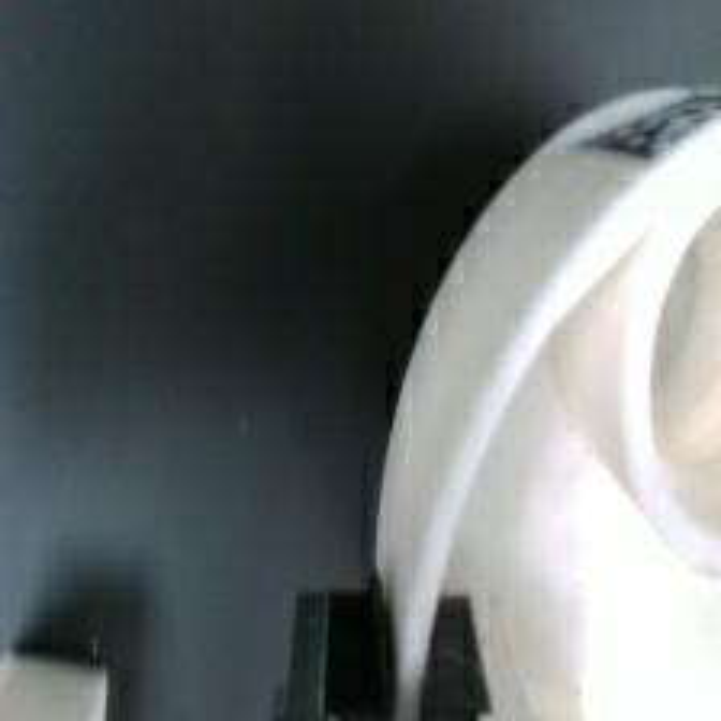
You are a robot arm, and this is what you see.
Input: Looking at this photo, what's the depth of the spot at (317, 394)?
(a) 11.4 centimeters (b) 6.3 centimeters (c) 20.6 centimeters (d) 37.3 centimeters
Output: a
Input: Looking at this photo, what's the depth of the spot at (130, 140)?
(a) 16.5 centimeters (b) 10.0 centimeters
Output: b
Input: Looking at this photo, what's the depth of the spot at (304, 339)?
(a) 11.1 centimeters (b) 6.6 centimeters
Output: a
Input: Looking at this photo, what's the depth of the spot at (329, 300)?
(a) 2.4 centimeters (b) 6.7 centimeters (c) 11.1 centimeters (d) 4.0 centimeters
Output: c
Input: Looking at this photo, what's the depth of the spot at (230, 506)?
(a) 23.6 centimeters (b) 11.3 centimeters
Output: b
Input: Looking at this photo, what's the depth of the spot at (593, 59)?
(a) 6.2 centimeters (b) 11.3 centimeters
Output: b
